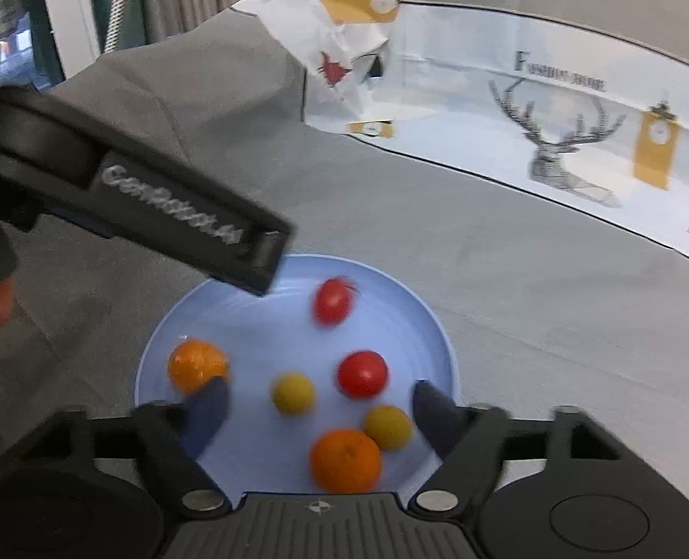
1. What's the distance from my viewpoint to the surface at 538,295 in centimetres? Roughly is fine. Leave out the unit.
30
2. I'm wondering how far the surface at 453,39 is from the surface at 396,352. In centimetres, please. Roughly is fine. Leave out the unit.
45
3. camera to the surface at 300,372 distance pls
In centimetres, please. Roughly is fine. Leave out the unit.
25
